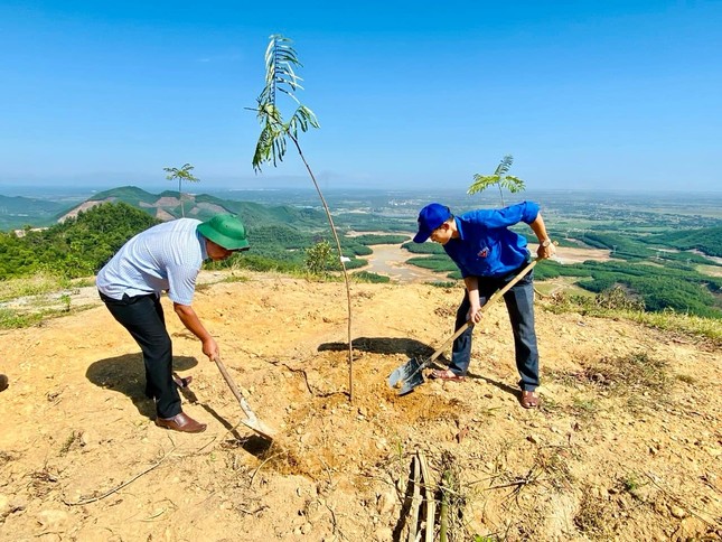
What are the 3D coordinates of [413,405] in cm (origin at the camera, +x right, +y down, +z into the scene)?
(46, 118, 337)

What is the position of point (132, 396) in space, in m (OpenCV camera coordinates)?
(-2.05, 1.13, 3.47)

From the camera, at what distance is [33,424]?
3.11 metres

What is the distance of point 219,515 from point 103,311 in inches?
166

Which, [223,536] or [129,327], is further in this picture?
[129,327]

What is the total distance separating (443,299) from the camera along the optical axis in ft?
21.0

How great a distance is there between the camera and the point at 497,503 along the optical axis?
2396mm

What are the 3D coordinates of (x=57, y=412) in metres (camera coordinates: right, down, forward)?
(-2.55, 1.19, 3.25)

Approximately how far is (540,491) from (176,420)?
8.77 ft

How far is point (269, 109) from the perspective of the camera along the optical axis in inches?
114

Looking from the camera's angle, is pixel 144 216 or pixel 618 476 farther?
pixel 144 216

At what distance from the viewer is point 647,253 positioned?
55.6 meters

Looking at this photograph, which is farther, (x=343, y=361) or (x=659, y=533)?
(x=343, y=361)

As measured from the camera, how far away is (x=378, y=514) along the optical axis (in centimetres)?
234

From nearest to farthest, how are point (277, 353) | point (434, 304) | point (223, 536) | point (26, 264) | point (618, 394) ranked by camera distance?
point (223, 536), point (618, 394), point (277, 353), point (434, 304), point (26, 264)

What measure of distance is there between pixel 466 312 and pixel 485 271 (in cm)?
56

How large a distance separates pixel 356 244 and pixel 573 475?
52056 millimetres

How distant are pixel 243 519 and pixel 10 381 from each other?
3.00 m

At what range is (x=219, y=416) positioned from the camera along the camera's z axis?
3.34m

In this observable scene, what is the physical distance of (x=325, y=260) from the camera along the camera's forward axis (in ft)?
48.6

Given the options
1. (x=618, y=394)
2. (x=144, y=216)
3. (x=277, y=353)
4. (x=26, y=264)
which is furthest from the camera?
(x=144, y=216)

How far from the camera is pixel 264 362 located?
4.25 m

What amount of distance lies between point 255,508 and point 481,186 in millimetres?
4914
